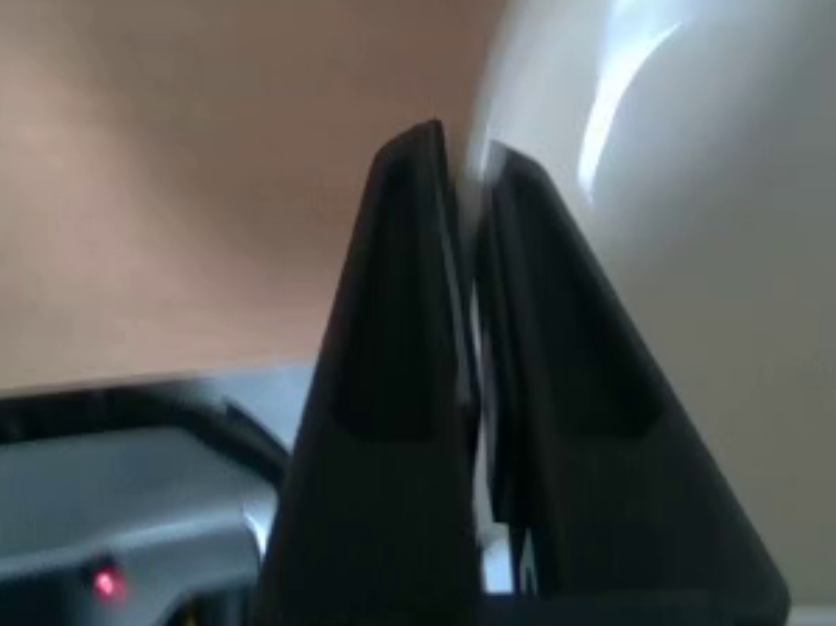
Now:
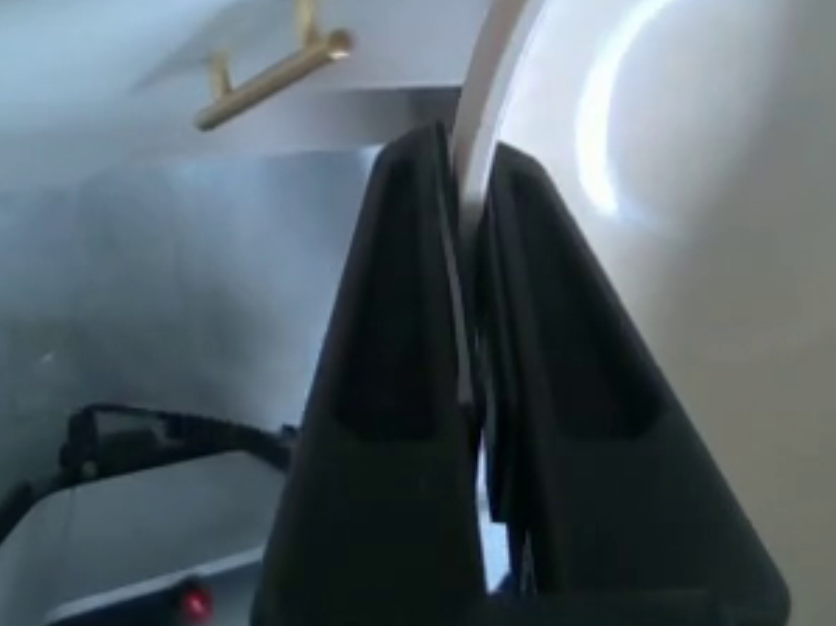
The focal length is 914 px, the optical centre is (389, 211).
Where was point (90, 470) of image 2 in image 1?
[15, 430]
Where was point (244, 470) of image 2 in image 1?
[175, 448]
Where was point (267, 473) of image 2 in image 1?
[198, 453]
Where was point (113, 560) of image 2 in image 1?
[26, 526]
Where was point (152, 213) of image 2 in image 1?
hidden
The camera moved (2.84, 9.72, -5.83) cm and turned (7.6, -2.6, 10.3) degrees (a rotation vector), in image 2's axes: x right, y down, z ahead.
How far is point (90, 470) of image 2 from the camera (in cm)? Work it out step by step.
In image 1: (15, 430)
Lens distortion: small
Corrected for the turn = (15, 430) rotated by (-7.6, 2.6, -10.3) degrees = (104, 621)
Shift in y = 621 - 470 = 151 px
Pixels from centre = 621 - 211 = 410 px
Depth = (focal length * move down - pixels from centre * move ahead) / shift = (914 * 9.72 - 410 * (-5.83)) / 151 = (8884.08 - (-2390.3)) / 151 = 11274.38 / 151 = 74.7 cm
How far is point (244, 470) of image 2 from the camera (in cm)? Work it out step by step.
In image 1: (175, 448)
Lens distortion: small
Corrected for the turn = (175, 448) rotated by (-7.6, 2.6, -10.3) degrees = (268, 612)
Shift in y = 612 - 470 = 142 px
Pixels from centre = 612 - 211 = 401 px
Depth = (focal length * move down - pixels from centre * move ahead) / shift = (914 * 9.72 - 401 * (-5.83)) / 142 = (8884.08 - (-2337.83)) / 142 = 11221.91 / 142 = 79.0 cm
